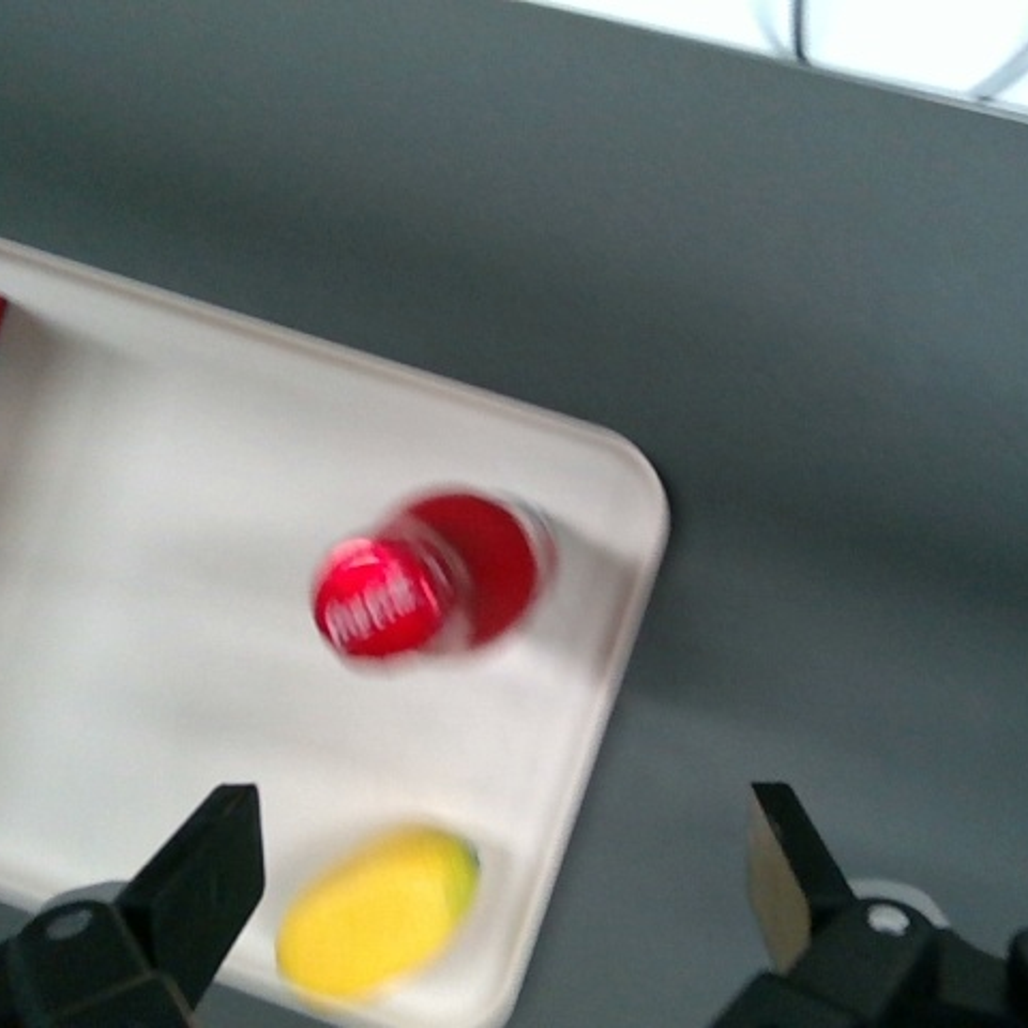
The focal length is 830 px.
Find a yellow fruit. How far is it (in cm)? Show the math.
Location: (388, 909)
Opposite edges: (285, 978), (473, 852)
Span in the image = √((473 - 285)² + (978 - 852)²) = 226 px
True span ≈ 8.3 cm
Distance from the camera = focal length × true span / span in the image = 830 × 8.3 / 226 = 30.5 cm
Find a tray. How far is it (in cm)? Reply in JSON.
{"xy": [112, 654], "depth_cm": 36.0}
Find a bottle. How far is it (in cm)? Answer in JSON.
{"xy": [455, 568], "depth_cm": 19.2}
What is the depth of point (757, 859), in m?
0.126
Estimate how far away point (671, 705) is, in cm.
34.6
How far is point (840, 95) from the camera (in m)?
0.349
